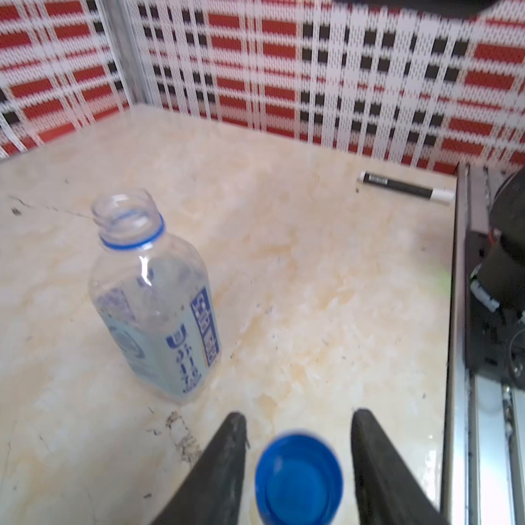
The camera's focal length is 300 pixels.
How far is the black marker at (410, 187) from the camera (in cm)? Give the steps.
Physical size ~ 14.3 cm
Edges: (359, 177), (453, 197)
Size in the image = sqrt((453 - 359)**2 + (197 - 177)**2) = 96 px
Distance = focal length * physical size / size in the image = 300 * 14.3 / 96 = 44.7 cm
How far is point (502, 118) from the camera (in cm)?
48.0
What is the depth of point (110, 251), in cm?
15.2
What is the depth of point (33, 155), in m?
0.504
